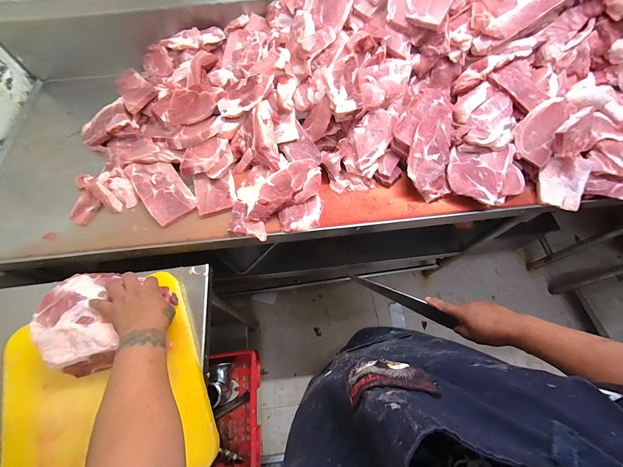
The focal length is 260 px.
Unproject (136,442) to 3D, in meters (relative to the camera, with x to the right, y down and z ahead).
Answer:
(-0.188, 0.225, 0.282)

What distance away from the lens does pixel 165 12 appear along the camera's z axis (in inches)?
31.09

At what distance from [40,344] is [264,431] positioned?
0.956 meters

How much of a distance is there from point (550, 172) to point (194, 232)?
2.879 feet

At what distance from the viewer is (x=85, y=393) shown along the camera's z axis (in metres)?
0.496

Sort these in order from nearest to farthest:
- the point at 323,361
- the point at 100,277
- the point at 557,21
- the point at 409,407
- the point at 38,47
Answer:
1. the point at 409,407
2. the point at 100,277
3. the point at 557,21
4. the point at 38,47
5. the point at 323,361

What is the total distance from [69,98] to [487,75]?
123.5 cm

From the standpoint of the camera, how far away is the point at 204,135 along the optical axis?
2.248 ft

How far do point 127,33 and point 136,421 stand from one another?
1.065 metres

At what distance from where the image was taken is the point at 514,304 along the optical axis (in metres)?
1.367

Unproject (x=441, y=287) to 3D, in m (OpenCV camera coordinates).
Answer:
(0.687, 0.286, 1.391)

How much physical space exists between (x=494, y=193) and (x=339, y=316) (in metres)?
0.947

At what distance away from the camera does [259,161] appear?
2.295 feet

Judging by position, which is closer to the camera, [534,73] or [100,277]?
[100,277]

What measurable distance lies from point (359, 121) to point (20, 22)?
1.026 meters

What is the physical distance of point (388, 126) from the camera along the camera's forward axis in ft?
2.138

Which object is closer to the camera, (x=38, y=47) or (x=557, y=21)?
(x=557, y=21)

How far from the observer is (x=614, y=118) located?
64.5 centimetres

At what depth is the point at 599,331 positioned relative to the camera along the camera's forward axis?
1240mm

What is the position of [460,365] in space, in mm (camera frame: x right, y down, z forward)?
(164, 145, 289)

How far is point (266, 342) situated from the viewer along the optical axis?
1.245m

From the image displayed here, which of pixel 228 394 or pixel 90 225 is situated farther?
pixel 228 394

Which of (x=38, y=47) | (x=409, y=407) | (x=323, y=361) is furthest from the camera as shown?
(x=323, y=361)
